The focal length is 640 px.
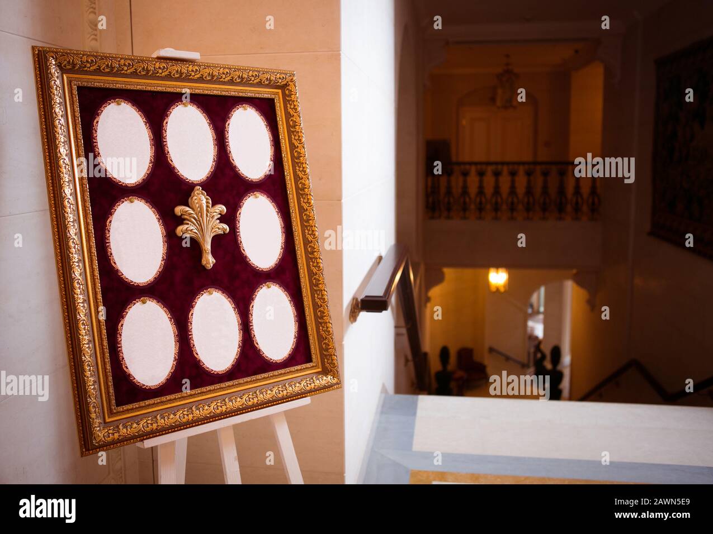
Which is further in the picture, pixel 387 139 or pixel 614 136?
pixel 614 136

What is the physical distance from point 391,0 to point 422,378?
2.86m

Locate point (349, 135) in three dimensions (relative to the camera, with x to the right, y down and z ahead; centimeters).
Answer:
(-3, -52, 252)

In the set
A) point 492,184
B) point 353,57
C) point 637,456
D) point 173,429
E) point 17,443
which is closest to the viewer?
point 173,429

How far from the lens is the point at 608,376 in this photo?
28.3 feet

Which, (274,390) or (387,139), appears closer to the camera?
(274,390)

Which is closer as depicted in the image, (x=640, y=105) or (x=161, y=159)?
(x=161, y=159)

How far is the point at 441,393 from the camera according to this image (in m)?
7.94

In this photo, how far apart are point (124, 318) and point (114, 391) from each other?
0.18 metres

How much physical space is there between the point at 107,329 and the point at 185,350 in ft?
0.66

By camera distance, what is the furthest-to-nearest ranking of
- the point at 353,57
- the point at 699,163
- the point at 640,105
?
the point at 640,105, the point at 699,163, the point at 353,57

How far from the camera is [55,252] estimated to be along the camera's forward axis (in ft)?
4.80

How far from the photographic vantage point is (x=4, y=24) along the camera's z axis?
181 centimetres

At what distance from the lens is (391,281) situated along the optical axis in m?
2.96

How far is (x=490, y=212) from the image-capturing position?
37.7ft

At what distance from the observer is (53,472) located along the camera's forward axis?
6.76 ft

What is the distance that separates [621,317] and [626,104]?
266 centimetres

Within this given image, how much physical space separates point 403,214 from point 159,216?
6.42 metres

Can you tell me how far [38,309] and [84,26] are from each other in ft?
3.32

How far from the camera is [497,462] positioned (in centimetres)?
299

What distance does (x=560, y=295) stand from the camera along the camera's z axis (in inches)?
609

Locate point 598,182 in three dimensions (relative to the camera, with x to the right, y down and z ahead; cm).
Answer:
(377, -132, 993)

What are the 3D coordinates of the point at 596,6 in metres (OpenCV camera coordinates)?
(2.86, -3.11, 7.61)
